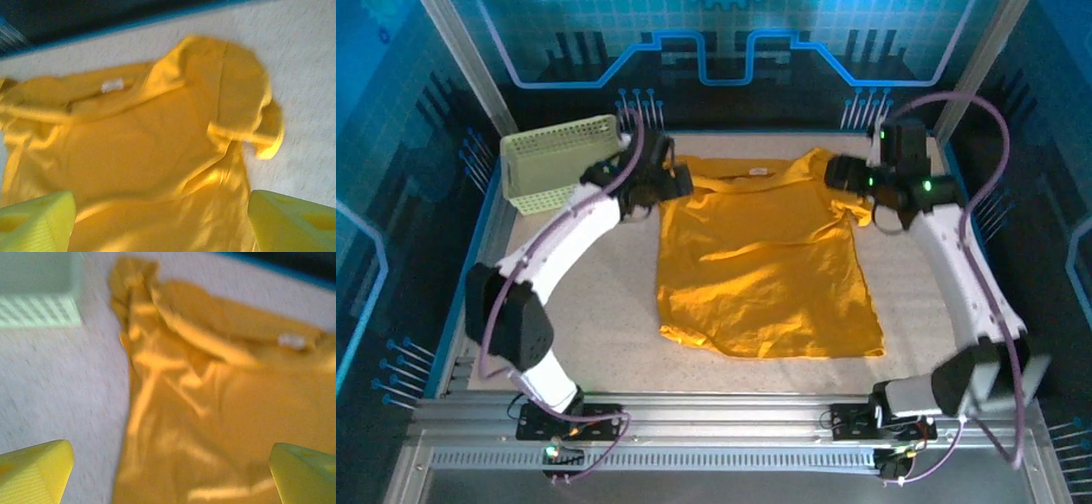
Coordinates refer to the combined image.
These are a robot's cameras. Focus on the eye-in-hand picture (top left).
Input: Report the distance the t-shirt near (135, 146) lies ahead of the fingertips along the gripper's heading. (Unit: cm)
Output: Estimated 26.2 centimetres.
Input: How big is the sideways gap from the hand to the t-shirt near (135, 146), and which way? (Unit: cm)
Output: Estimate: 4.4 centimetres to the left.
